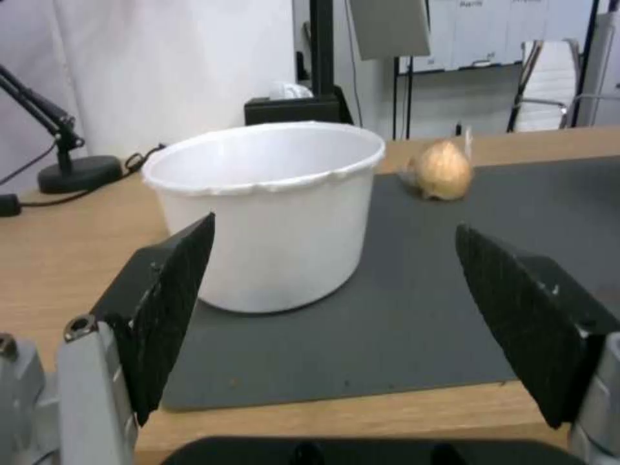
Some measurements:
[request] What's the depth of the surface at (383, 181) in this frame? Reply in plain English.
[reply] Around 52.6 cm.
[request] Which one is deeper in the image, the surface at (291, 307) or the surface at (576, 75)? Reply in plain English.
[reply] The surface at (576, 75) is deeper.
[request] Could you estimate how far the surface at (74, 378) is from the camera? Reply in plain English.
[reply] About 6.2 cm.
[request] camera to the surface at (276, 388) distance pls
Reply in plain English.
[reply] The depth is 21.0 cm.
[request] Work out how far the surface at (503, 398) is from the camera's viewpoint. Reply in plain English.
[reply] Somewhere near 19.5 cm.
